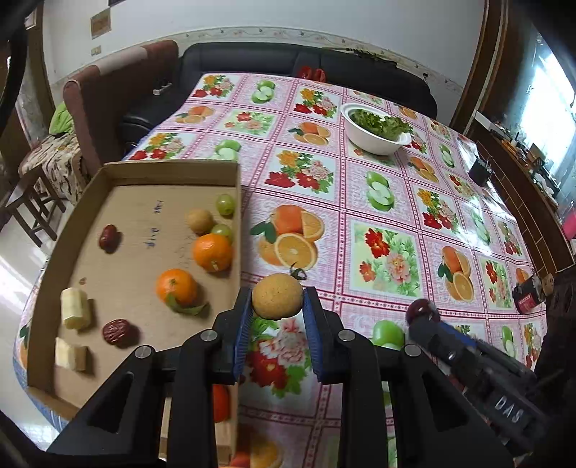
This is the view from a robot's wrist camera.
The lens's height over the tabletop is 0.197 m.
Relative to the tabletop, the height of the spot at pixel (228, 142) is 0.000 m.
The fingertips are 0.070 m off the tabletop.
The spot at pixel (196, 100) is 0.017 m above the tabletop.
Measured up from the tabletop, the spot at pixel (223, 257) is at 0.029 m.
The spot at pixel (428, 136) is 0.027 m above the tabletop.
